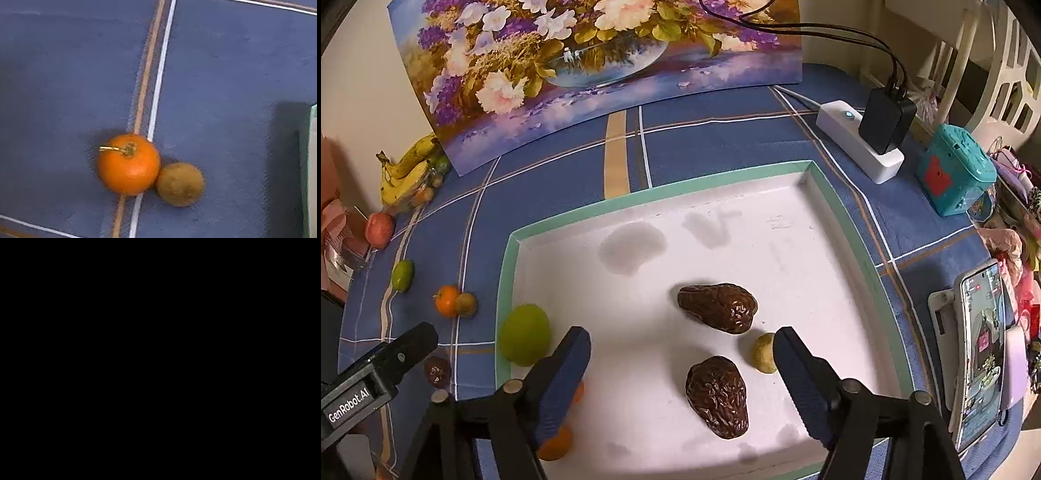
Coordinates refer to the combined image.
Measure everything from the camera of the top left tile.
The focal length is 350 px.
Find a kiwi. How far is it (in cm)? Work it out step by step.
Pixel: (180, 184)
Opposite edges: (157, 178), (203, 191)
Size in pixels = sqrt((203 - 157)**2 + (191 - 178)**2) = 48 px
True size ~ 2.7 cm
Depth = focal length * true size / size in pixels = 350 * 2.7 / 48 = 19.7 cm
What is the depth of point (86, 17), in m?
0.268
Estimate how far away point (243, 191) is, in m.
0.215
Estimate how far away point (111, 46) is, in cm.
25.4
